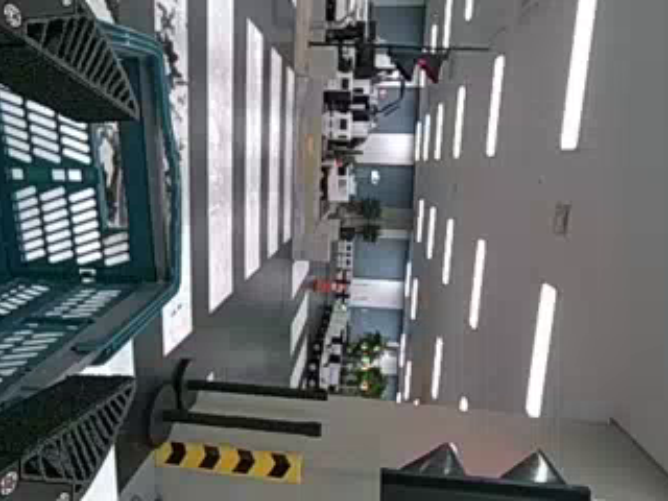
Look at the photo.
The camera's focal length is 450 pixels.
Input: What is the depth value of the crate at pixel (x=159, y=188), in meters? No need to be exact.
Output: 0.36 m
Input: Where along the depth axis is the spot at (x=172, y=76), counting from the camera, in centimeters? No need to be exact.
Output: 233 cm
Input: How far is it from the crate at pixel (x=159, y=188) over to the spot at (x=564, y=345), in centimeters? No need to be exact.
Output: 396 cm
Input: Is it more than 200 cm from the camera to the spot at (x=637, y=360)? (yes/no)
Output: yes
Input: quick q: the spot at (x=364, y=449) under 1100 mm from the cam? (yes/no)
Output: no
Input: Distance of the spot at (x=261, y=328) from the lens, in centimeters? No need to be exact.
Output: 483 cm
